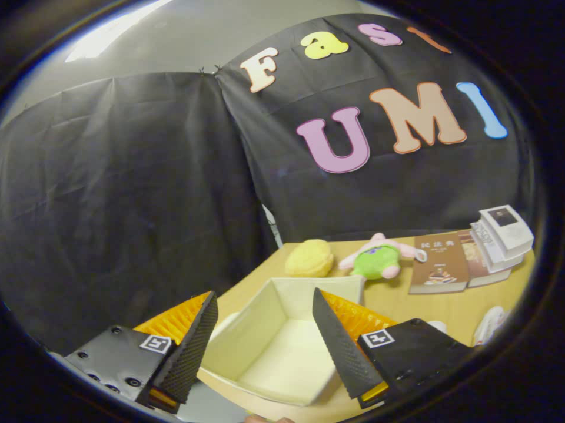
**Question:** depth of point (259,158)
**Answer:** Approximately 986 millimetres.

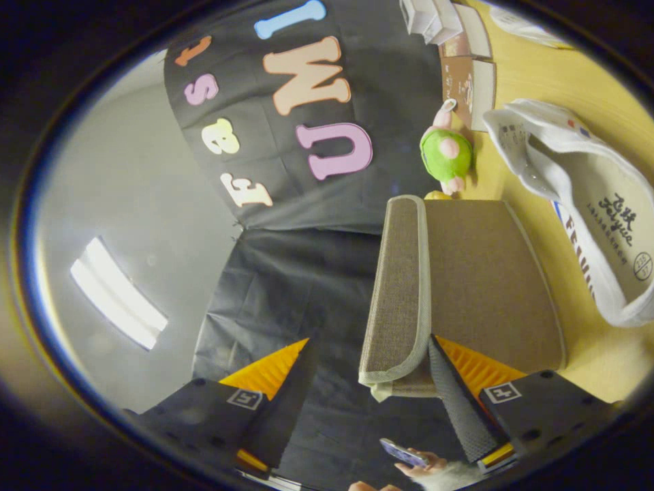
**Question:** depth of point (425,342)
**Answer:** Approximately 122 millimetres.

